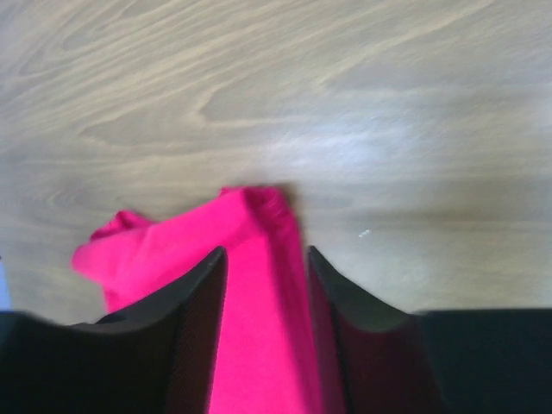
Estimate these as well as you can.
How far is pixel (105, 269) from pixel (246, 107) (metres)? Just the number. 0.19
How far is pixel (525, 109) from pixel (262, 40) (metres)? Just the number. 0.16
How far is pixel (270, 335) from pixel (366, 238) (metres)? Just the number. 0.09
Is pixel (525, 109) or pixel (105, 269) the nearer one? pixel (525, 109)
